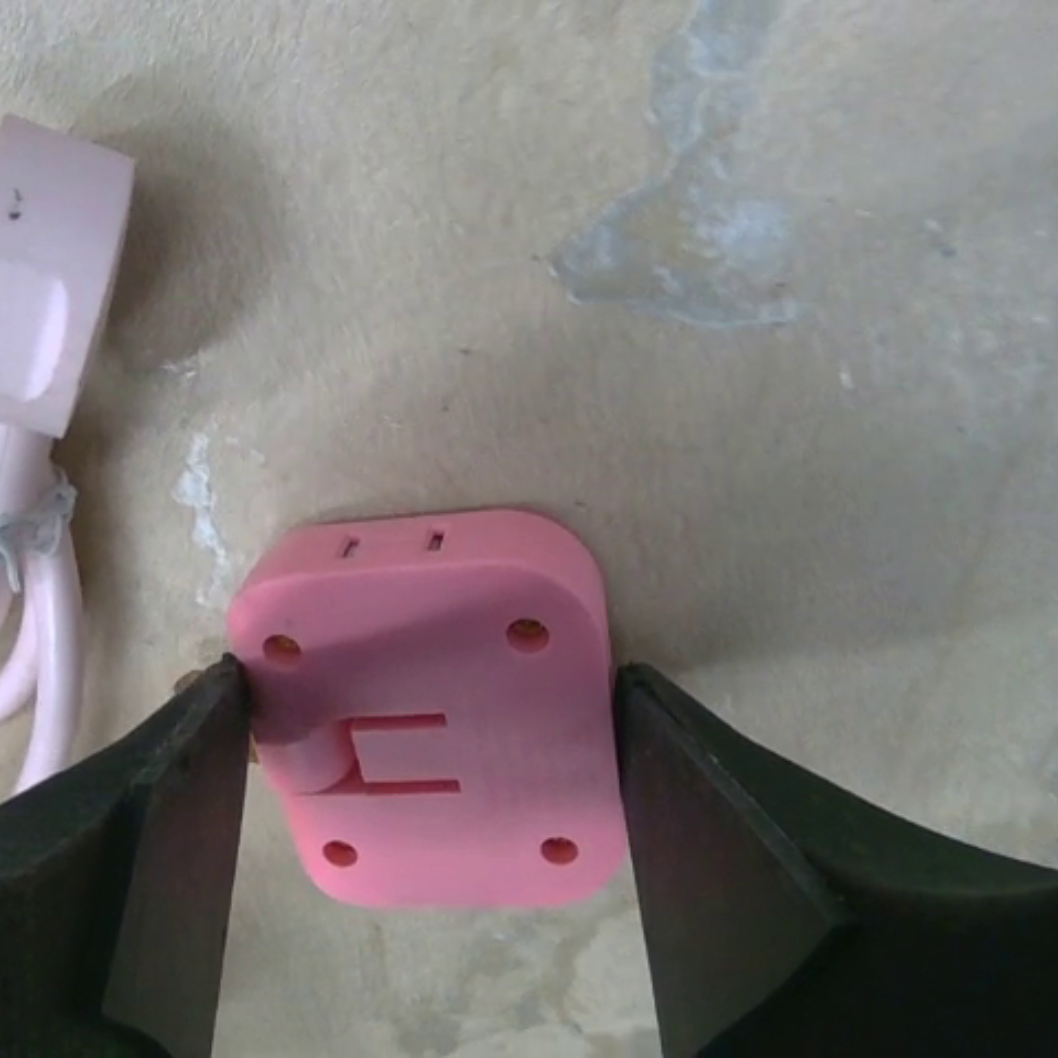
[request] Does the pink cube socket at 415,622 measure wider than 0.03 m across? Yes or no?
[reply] yes
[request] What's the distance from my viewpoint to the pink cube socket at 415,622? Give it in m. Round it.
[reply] roughly 0.13 m
